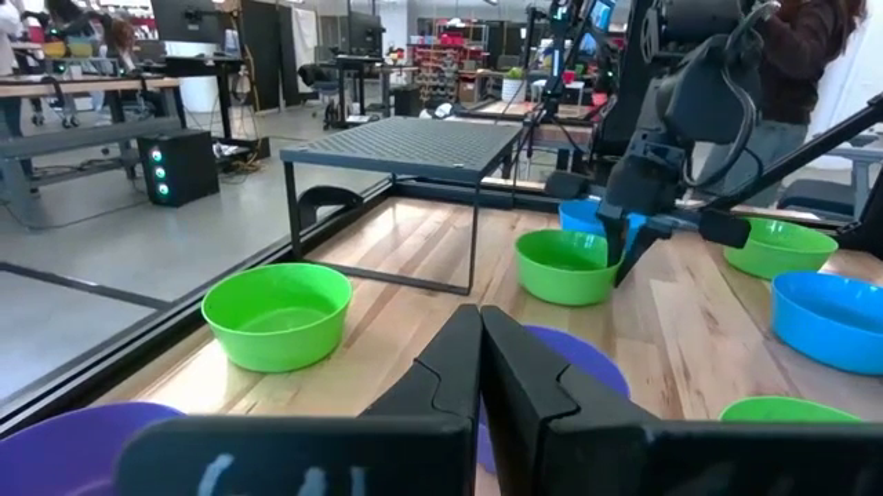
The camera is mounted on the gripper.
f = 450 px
The alignment correction needed for the purple bowl seen at (60, 455) in the gripper's frame is 0.219 m to the left and 0.130 m down.
The remaining forward travel before the fingers are even with the purple bowl seen at (60, 455) is 0.091 m.
To grasp the green bowl seen at (273, 309), the jaws have to slide left.
The green bowl seen at (273, 309) lies ahead of the gripper tips, along the gripper axis, by 0.279 m.
